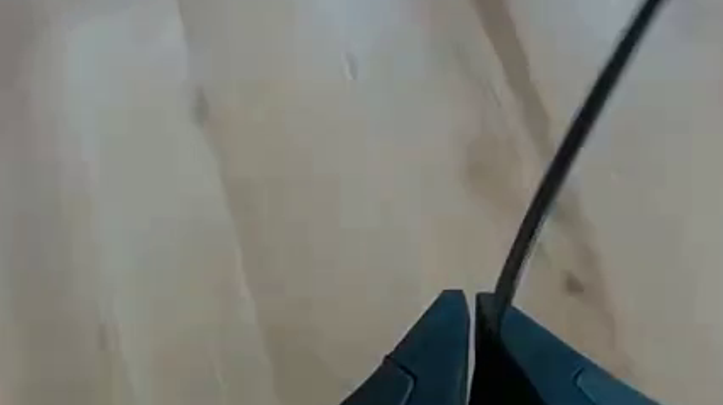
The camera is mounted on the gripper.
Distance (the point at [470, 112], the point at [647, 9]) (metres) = 0.056
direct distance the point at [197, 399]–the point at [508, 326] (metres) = 0.097
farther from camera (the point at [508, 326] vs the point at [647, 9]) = point at [647, 9]
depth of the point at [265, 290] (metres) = 0.149
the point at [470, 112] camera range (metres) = 0.149
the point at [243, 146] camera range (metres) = 0.162
